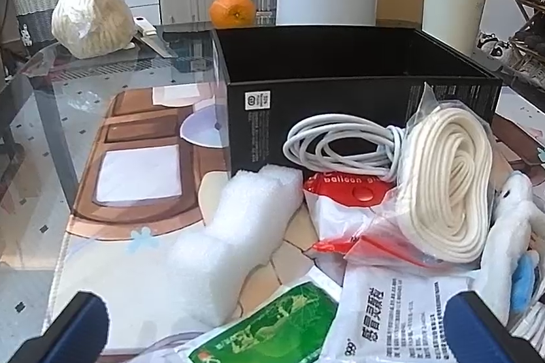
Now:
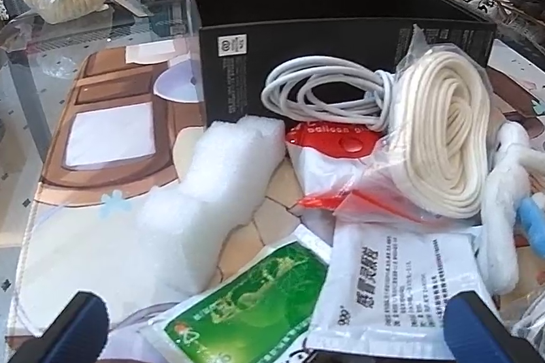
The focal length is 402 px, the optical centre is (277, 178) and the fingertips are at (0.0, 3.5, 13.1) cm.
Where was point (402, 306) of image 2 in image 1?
[403, 340]
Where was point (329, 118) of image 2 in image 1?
[343, 169]
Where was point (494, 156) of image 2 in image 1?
[496, 206]
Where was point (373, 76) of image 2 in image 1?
[385, 132]
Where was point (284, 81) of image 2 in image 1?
[304, 136]
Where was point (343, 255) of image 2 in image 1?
[351, 294]
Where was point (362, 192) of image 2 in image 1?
[371, 239]
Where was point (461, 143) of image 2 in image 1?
[464, 194]
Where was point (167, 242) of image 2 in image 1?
[194, 279]
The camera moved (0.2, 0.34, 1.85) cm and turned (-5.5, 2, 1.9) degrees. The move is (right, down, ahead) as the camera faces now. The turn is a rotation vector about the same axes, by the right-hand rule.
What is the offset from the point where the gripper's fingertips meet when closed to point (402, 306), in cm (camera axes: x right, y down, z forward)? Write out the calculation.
In image 1: (403, 340)
Lens distortion: too large to triangulate
Depth ≈ 13.4 cm
Right of the camera ≈ 4.5 cm
Down from the camera ≈ 4.6 cm
Offset = (right, down, depth) − fingertips = (4.5, 4.6, 13.4) − (0.0, 3.5, 13.1) = (4.5, 1.1, 0.3) cm
Between the fingers? maybe
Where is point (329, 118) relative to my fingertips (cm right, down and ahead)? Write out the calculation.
In image 1: (343, 169)
Lens distortion: too large to triangulate
Depth ≈ 19.3 cm
Right of the camera = (x − centre x) × depth ÷ focal length = (329 − 277) × 19.3 ÷ 402 = 2.5 cm
Down from the camera = (y − centre y) × depth ÷ focal length = (118 − 178) × 19.3 ÷ 402 = -2.9 cm
Offset = (right, down, depth) − fingertips = (2.5, -2.9, 19.3) − (0.0, 3.5, 13.1) = (2.5, -6.4, 6.2) cm
Between the fingers? no
